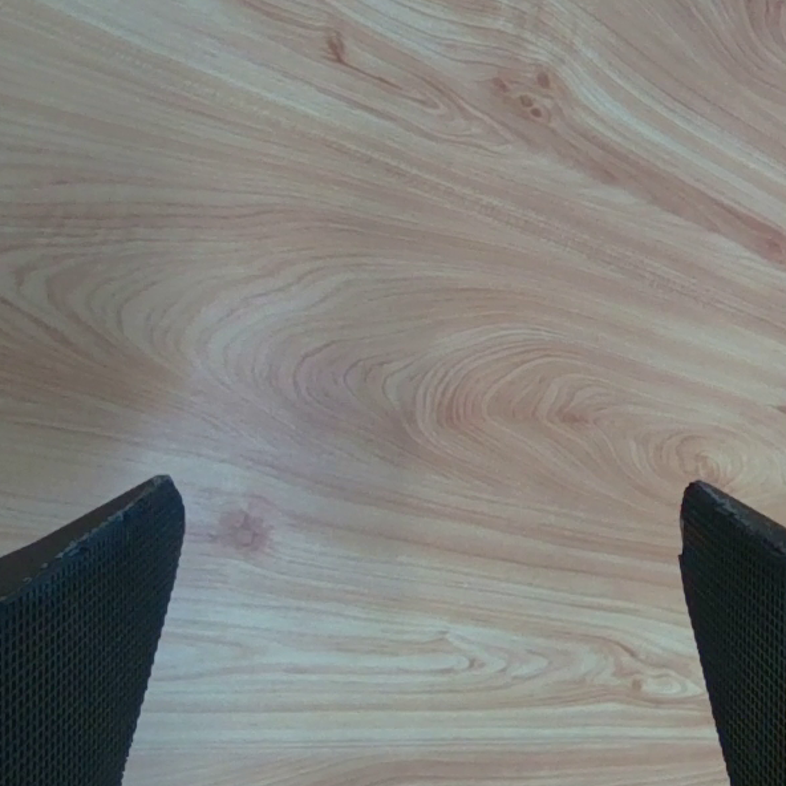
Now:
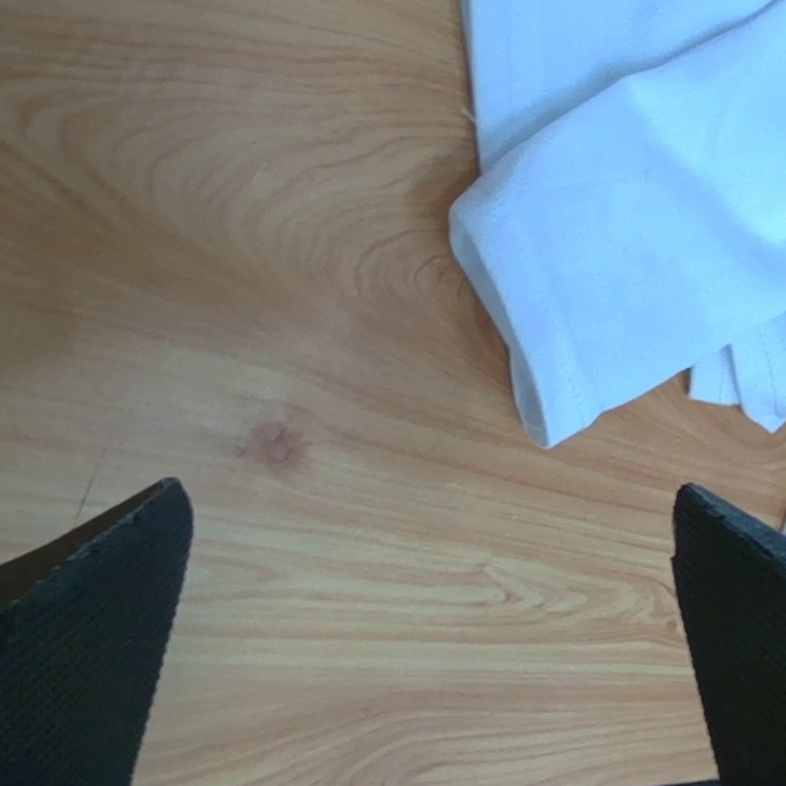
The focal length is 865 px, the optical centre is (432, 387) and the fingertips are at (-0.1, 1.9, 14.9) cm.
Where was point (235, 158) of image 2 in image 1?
[185, 295]
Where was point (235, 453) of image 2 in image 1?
[207, 539]
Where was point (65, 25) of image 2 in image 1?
[47, 208]
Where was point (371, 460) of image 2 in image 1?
[327, 539]
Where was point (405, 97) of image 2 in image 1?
[316, 237]
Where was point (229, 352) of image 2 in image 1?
[194, 452]
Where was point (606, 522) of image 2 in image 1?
[552, 586]
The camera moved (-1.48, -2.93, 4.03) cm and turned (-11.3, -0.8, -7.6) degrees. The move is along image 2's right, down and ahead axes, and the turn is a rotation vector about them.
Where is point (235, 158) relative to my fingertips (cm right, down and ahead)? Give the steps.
Same point in image 1: (185, 295)
Lens distortion: small
Corrected for the turn = (185, 295) rotated by (11.3, 0.8, 7.6) degrees = (214, 84)
Disparity in y = 84 − 158 = -74 px
Pixels from centre = 84 − 387 = -303 px
Depth = (focal length × move down − pixels from centre × move ahead) ÷ disparity = (865 × (-2.93) − (-303) × 4.03) ÷ (-74) = (-2534.45 − (-1221.09)) ÷ (-74) = -1313.36 ÷ (-74) = 17.7 cm
Right of the camera = (x − centre x) × depth ÷ focal length = (235 − 432) × 17.7 ÷ 865 = -4.0 cm
Down from the camera = (y − centre y) × depth ÷ focal length = (158 − 387) × 17.7 ÷ 865 = -4.7 cm
Offset = (right, down, depth) − fingertips = (-4.0, -4.7, 17.7) − (-0.1, 1.9, 14.9) = (-3.9, -6.6, 2.8) cm
If I closed now, would that point be between the fingertips? no
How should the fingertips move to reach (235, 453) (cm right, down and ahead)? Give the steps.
Same point in image 1: (207, 539)
Lens distortion: small
Corrected for the turn = (207, 539) rotated by (11.3, 0.8, 7.6) degrees = (216, 337)
Disparity in y = 337 − 453 = -116 px
Pixels from centre = 337 − 387 = -50 px
Depth = (focal length × move down − pixels from centre × move ahead) ÷ disparity = (865 × (-2.93) − (-50) × 4.03) ÷ (-116) = (-2534.45 − (-201.5)) ÷ (-116) = -2332.95 ÷ (-116) = 20.1 cm
Right of the camera = (x − centre x) × depth ÷ focal length = (235 − 432) × 20.1 ÷ 865 = -4.6 cm
Down from the camera = (y − centre y) × depth ÷ focal length = (453 − 387) × 20.1 ÷ 865 = 1.5 cm
Offset = (right, down, depth) − fingertips = (-4.6, 1.5, 20.1) − (-0.1, 1.9, 14.9) = (-4.5, -0.4, 5.2) cm
If I closed now, would that point be between the fingertips? no
